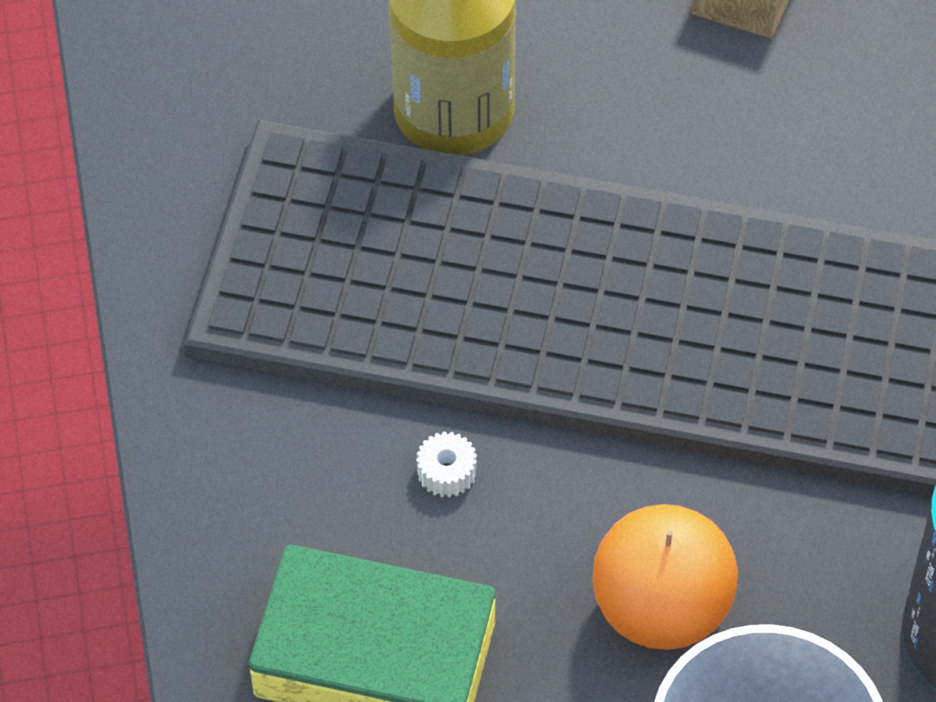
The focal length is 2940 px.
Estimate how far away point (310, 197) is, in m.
1.368
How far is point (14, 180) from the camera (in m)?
2.560
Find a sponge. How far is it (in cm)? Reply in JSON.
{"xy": [369, 632], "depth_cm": 123.0}
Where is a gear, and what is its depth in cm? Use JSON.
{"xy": [446, 454], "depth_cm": 130.4}
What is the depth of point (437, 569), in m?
1.281
